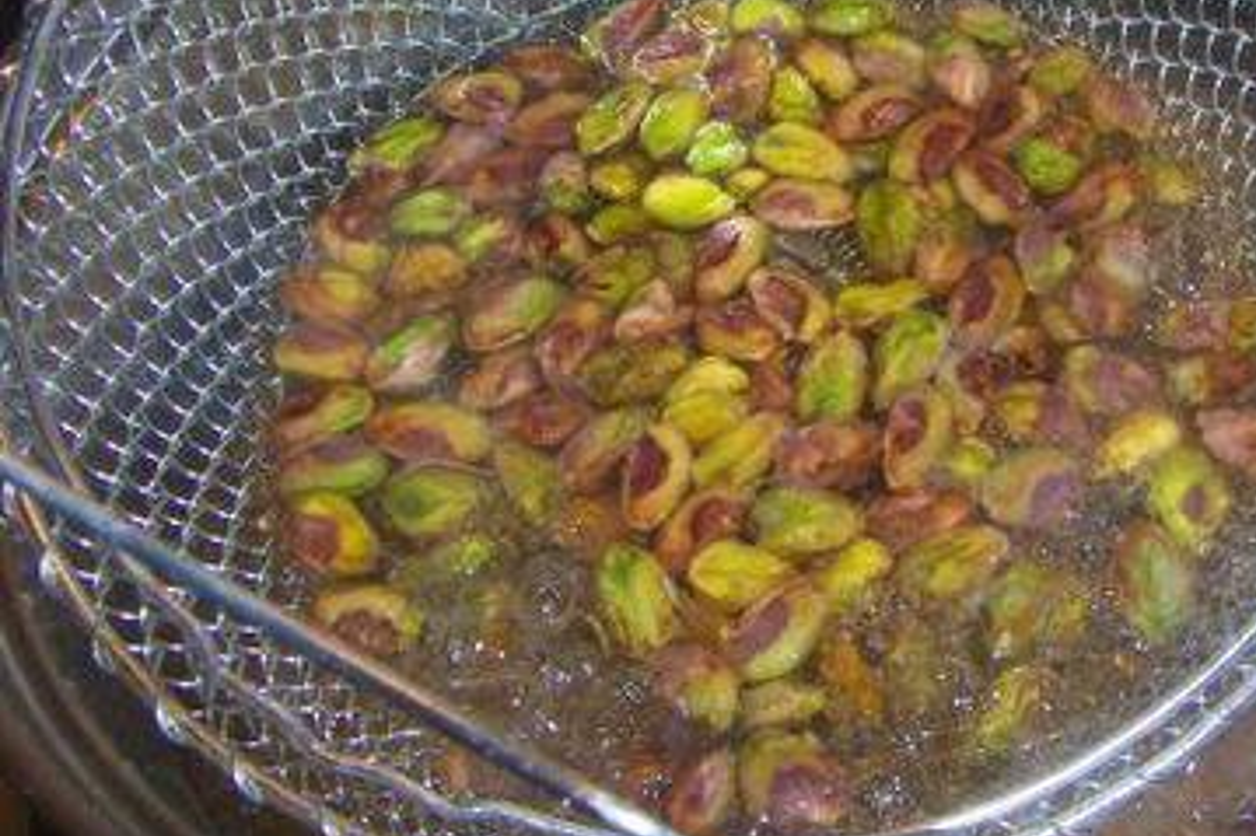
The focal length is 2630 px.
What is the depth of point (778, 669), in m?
0.41
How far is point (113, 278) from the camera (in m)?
0.46
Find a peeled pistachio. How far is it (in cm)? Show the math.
Location: (634, 599)
Edges: (617, 543), (652, 648)
Size in the image = sqrt((652 - 617)^2 + (648 - 543)^2) = 111 px
Physical size: about 1.8 cm
Depth = focal length * physical size / size in the image = 2630 * 1.8 / 111 = 42.6 cm
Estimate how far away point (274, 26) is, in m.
0.48
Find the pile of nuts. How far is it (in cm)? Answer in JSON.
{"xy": [771, 369], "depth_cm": 44.6}
